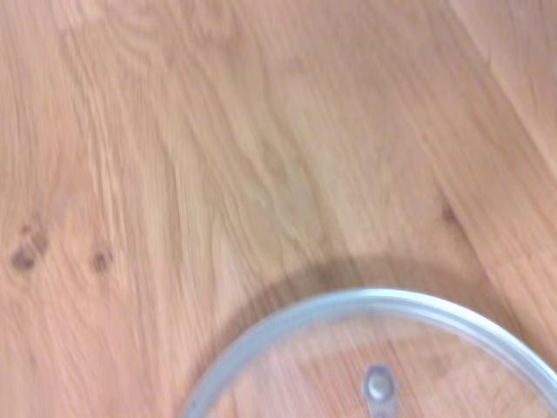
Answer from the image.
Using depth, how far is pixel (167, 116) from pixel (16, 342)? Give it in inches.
5
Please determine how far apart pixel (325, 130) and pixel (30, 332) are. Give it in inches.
6
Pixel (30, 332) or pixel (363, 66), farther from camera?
pixel (363, 66)
